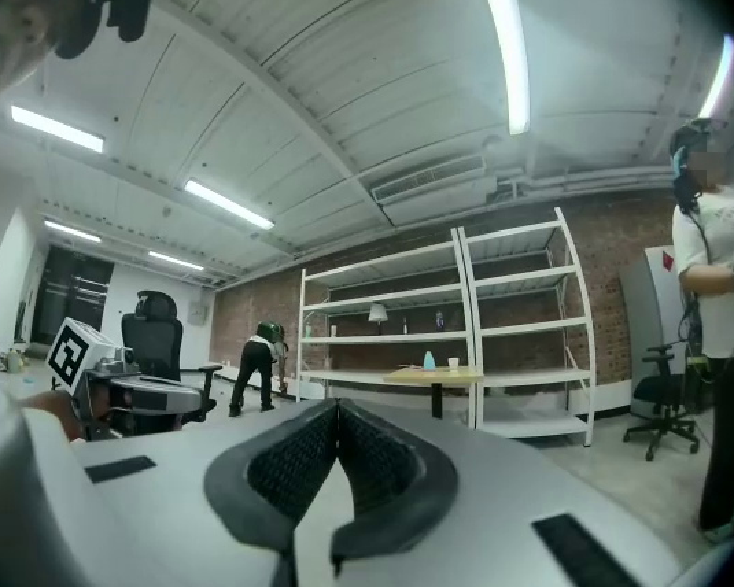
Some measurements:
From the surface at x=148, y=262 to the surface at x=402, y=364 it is 6.24 metres.
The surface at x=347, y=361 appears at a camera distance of 2.87 metres.
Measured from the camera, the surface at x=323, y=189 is 2.48 metres away.
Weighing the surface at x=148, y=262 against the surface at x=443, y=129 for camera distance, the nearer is the surface at x=443, y=129.
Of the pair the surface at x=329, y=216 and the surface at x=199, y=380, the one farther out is the surface at x=199, y=380.
